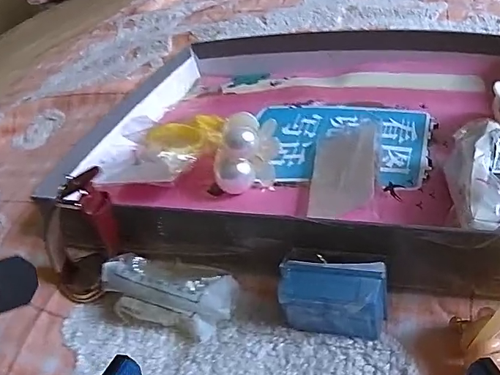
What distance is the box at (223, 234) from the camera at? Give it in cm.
20 centimeters.
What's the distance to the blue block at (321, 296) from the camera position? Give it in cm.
18 centimeters.
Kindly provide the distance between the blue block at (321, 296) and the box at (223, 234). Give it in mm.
56 millimeters.
